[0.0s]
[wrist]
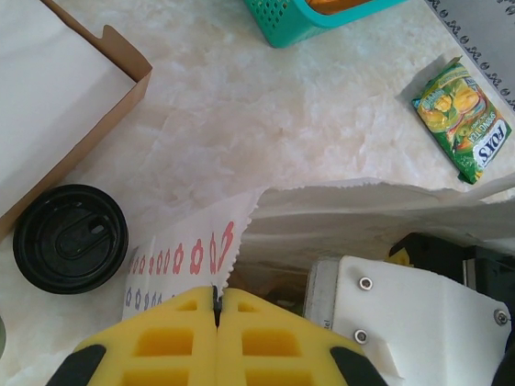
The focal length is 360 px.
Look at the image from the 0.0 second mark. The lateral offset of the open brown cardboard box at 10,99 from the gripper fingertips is 18.8 centimetres to the left.
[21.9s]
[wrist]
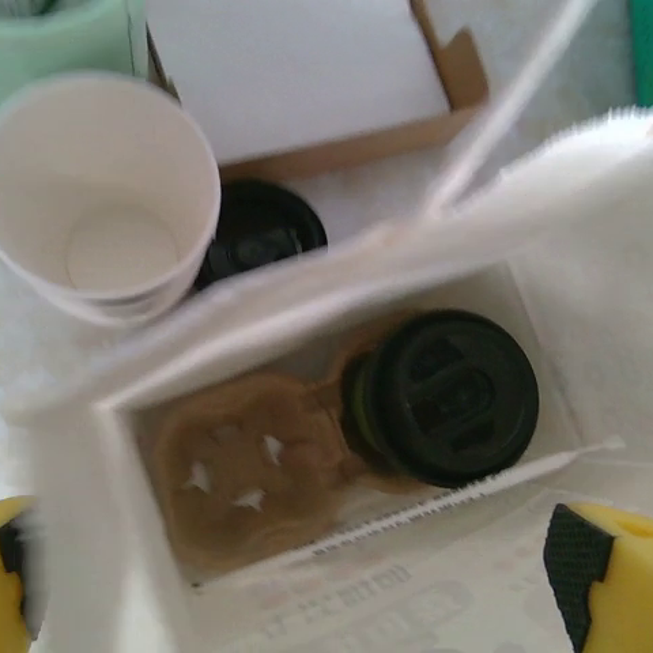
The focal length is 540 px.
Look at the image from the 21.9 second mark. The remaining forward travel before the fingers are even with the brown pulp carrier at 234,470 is 17.4 centimetres.
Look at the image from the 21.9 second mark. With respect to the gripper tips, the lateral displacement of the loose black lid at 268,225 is 2.3 centimetres to the left.
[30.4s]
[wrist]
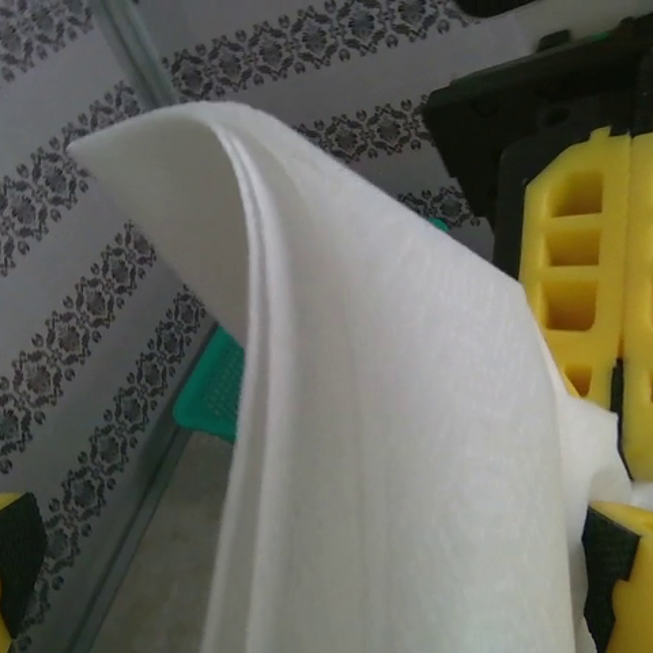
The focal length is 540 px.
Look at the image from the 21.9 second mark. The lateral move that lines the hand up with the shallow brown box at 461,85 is 11.6 centimetres to the right.
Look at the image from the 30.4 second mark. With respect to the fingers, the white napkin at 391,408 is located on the right.
